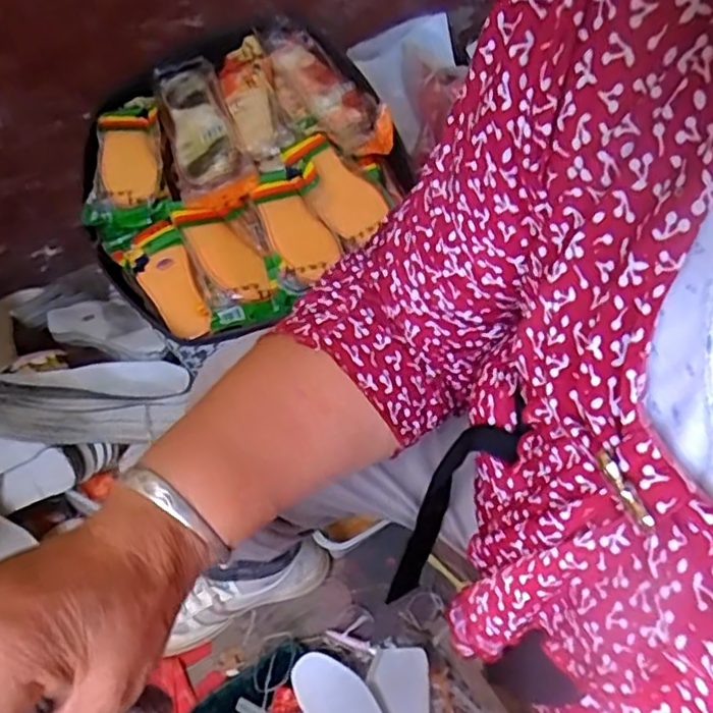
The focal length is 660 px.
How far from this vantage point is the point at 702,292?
0.665ft

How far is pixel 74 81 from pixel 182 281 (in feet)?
1.387

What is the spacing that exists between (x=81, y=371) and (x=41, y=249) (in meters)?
0.365

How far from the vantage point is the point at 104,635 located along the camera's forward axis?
0.796 ft

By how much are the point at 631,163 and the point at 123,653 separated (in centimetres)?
24.7

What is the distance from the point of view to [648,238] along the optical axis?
205 mm

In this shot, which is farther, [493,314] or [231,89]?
[231,89]

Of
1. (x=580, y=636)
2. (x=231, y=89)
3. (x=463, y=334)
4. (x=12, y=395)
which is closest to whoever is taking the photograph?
(x=580, y=636)

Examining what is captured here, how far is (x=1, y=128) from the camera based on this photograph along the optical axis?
36.48 inches

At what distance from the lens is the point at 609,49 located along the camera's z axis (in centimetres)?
21.2

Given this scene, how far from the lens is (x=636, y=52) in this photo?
0.206 meters

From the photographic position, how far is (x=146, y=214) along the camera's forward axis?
2.465 ft

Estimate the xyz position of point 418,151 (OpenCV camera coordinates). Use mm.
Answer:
(98, -327, 1055)

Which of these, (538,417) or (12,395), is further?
(12,395)

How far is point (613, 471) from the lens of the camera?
0.217 m

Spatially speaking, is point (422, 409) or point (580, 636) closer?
point (580, 636)

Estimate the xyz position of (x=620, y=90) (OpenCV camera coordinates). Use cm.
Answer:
(8.4, -8.5, 21.2)

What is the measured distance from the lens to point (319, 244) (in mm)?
701

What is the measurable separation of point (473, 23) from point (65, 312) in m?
0.940

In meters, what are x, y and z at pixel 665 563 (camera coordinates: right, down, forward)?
(0.098, 0.066, 0.210)

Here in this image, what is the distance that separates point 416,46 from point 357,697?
0.993 metres

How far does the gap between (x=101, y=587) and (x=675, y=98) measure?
254 millimetres

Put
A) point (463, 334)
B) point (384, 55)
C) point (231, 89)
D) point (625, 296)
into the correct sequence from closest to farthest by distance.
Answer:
1. point (625, 296)
2. point (463, 334)
3. point (231, 89)
4. point (384, 55)
